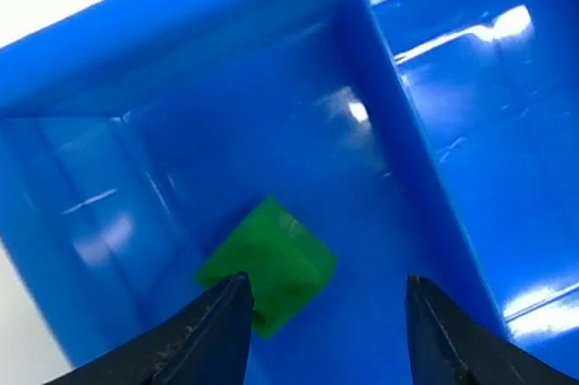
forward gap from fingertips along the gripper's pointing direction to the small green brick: 2 centimetres.
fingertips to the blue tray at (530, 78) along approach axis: 8 centimetres.
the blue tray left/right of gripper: Right.
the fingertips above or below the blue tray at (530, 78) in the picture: Below.
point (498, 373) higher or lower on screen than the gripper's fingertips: Lower.
